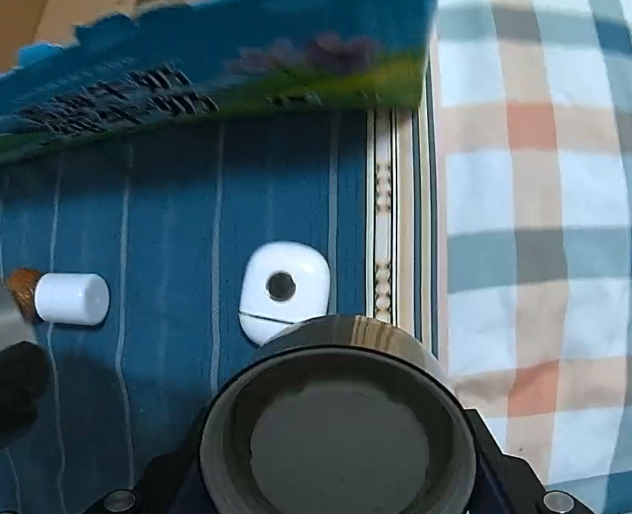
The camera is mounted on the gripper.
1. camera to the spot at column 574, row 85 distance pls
218 mm
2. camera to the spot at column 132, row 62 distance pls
186 mm
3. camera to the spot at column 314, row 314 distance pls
227 mm
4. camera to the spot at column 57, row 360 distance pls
266 mm
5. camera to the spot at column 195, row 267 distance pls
249 mm
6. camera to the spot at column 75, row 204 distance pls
269 mm
